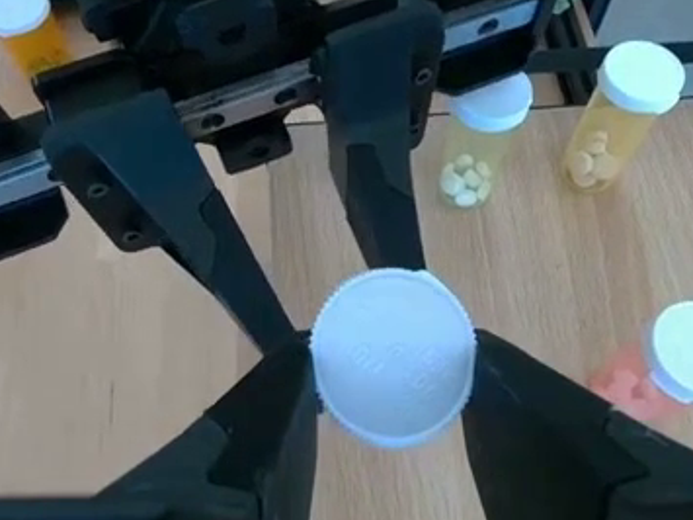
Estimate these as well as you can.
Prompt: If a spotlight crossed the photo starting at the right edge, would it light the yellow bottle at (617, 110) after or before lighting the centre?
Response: Before

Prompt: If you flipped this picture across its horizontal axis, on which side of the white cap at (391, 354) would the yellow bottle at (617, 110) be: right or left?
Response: Right

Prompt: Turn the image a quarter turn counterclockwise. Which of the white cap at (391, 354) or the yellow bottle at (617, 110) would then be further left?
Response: The yellow bottle

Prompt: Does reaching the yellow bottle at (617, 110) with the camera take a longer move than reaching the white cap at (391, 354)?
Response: Yes

